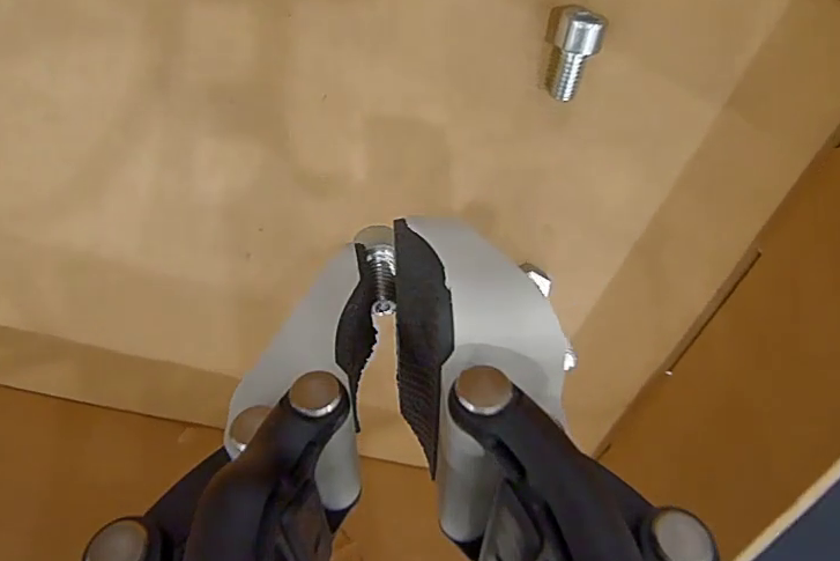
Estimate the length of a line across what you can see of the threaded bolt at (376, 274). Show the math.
Actual size ≈ 2.1 cm
Edge pixels: (372, 226), (380, 315)
Size in the image = √((380 - 372)² + (315 - 226)²) = 89 px
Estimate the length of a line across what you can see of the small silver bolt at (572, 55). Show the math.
Actual size ≈ 2.3 cm
Edge pixels: (562, 102), (583, 7)
Size in the image = √((583 - 562)² + (102 - 7)²) = 97 px
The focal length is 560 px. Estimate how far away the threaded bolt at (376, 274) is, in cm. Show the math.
Depth = focal length · actual size / size in the image = 560 · 2.1 / 89 = 13.2 cm
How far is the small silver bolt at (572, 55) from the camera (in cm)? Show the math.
Depth = focal length · actual size / size in the image = 560 · 2.3 / 97 = 13.3 cm
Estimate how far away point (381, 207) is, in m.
0.16
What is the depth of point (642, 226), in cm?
17.4
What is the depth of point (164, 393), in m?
0.18
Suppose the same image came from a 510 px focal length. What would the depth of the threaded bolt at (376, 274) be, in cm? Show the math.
Depth = focal length · actual size / size in the image = 510 · 2.1 / 89 = 12.0 cm
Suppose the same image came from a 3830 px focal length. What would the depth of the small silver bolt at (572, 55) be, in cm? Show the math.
Depth = focal length · actual size / size in the image = 3830 · 2.3 / 97 = 90.8 cm
